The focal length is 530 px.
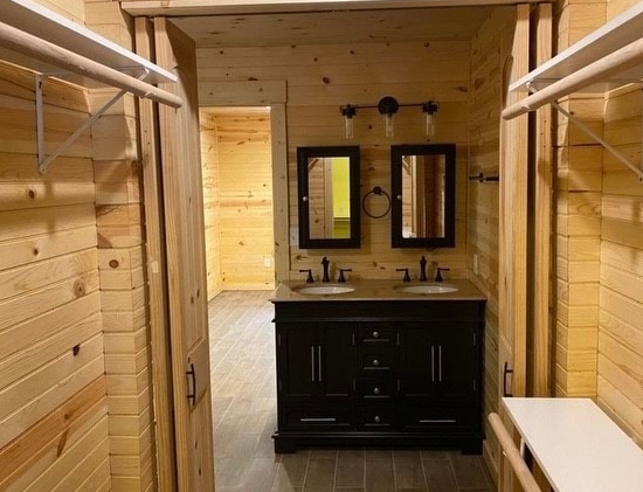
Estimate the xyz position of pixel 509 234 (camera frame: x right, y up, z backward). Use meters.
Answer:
(0.64, 0.04, -1.79)

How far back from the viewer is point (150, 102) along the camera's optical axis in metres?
1.73

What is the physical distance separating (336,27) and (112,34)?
1.74 metres

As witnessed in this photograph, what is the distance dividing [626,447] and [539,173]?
0.84 metres

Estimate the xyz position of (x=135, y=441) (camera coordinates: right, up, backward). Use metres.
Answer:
(-0.62, -0.65, -1.77)

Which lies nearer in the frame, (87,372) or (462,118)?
(87,372)

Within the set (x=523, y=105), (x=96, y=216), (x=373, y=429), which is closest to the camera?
(x=523, y=105)

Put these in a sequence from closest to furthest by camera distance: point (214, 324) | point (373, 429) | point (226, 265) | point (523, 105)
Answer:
point (523, 105) < point (373, 429) < point (214, 324) < point (226, 265)

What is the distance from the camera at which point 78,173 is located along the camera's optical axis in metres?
1.61

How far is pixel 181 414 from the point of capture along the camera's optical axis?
1841 millimetres

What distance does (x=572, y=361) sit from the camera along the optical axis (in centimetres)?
169

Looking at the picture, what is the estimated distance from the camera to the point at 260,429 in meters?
3.46

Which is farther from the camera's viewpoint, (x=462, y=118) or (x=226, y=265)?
(x=226, y=265)

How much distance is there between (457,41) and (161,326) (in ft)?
8.87

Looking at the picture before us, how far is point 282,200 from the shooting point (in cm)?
364

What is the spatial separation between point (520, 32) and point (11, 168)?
154 centimetres

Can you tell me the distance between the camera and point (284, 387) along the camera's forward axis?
3.17m

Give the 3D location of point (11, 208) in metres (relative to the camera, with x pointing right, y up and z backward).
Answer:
(-0.74, 0.09, -1.28)

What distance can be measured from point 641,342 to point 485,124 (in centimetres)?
184

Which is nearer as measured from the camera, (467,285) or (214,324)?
(467,285)

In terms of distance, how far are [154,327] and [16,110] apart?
80cm

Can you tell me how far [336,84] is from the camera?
11.6 ft

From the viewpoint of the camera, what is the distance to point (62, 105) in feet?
4.93
